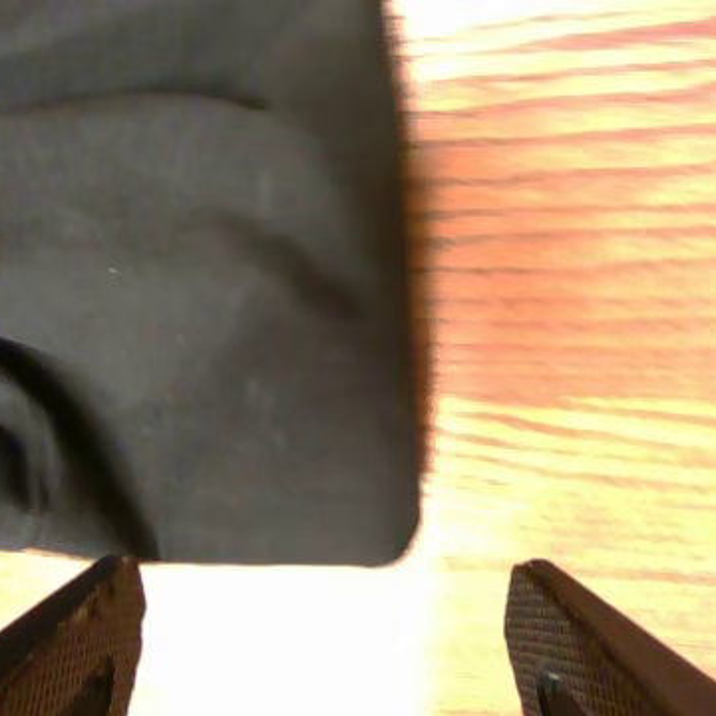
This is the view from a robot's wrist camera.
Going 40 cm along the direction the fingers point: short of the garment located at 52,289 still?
no
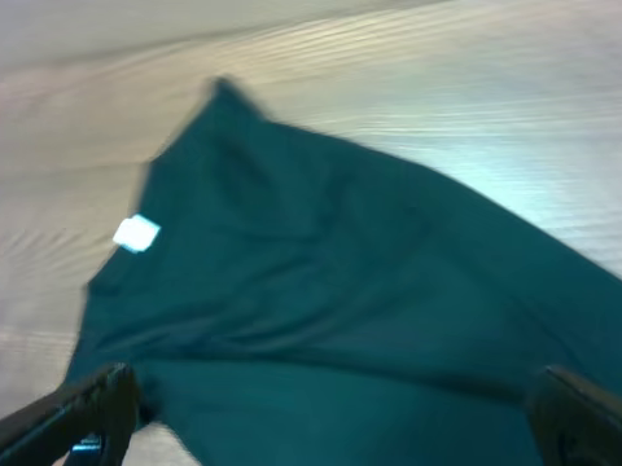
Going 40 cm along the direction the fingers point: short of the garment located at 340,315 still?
no
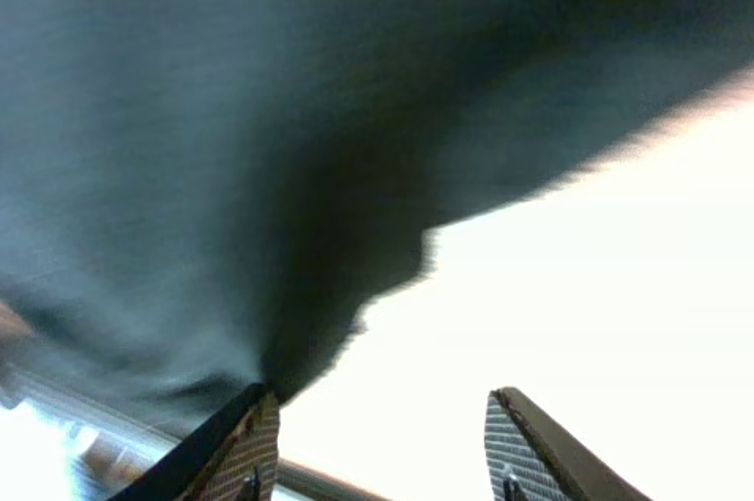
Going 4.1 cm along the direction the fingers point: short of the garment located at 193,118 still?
yes
